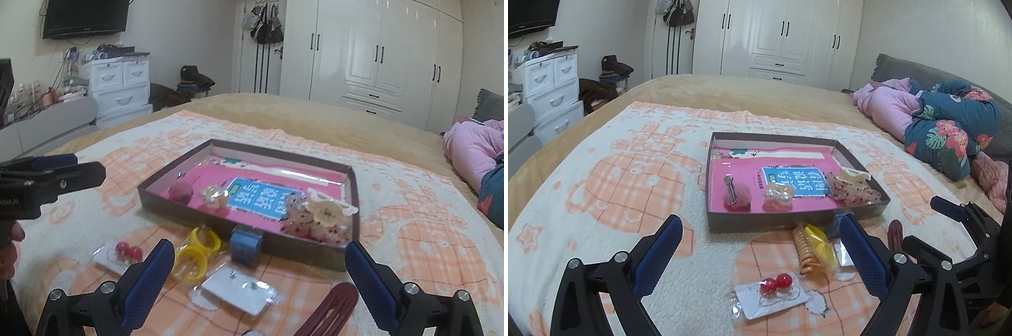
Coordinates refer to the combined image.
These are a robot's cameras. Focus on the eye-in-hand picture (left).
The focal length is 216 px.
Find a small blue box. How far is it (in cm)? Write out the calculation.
Pixel: (247, 246)
Edges: (230, 243), (261, 249)
Apparent size = √((261 - 230)² + (249 - 243)²) = 32 px
Physical size ≈ 3.3 cm
Depth = focal length × physical size / apparent size = 216 × 3.3 / 32 = 22.3 cm
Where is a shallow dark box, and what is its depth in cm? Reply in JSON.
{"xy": [199, 214], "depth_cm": 24.9}
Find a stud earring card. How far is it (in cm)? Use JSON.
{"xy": [237, 289], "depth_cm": 18.5}
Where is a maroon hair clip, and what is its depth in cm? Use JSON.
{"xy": [318, 326], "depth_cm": 15.9}
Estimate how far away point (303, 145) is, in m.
0.558
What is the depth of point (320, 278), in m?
0.216
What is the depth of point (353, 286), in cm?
18.0
